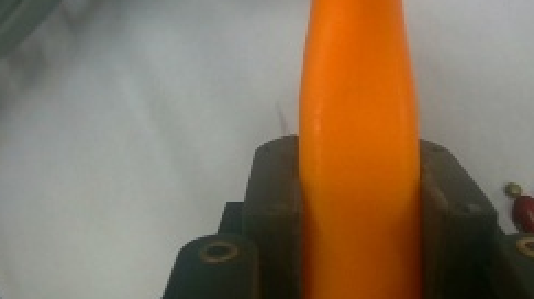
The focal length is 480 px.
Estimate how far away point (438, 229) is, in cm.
6.7
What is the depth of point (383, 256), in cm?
7.1
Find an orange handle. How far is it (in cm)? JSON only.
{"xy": [361, 176], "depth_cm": 7.1}
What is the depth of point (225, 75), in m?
0.18
